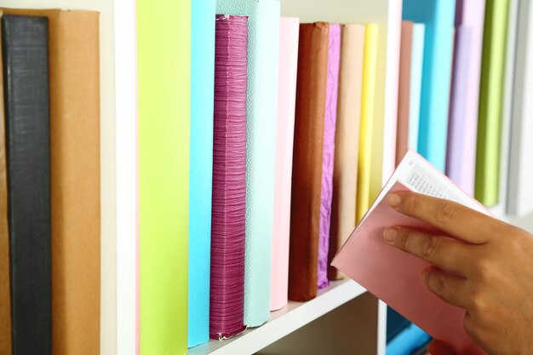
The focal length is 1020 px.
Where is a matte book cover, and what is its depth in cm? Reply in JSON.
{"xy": [346, 141], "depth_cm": 80.4}
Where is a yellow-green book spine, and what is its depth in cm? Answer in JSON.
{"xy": [366, 119], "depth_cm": 82.4}
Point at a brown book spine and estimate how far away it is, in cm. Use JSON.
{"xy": [306, 160], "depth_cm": 76.5}
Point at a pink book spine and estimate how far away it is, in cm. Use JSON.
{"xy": [283, 160], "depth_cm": 73.9}
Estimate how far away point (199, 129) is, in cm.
65.7
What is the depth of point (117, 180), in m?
0.599
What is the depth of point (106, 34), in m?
0.592
